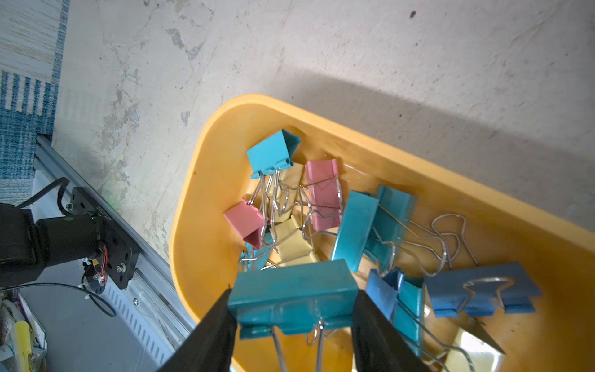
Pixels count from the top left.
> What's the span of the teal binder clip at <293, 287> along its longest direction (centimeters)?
Approximately 4.9 cm.
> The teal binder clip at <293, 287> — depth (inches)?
It's about 3.2 in away.
